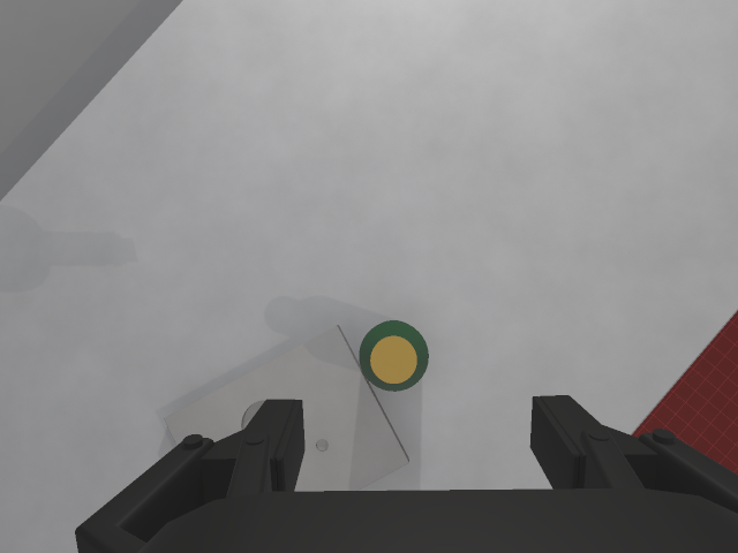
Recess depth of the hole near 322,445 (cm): 0.3 cm
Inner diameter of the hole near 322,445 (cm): 1.0 cm
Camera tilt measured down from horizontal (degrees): 85 deg
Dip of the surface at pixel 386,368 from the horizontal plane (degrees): 0 deg
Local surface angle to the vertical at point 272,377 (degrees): 90 deg
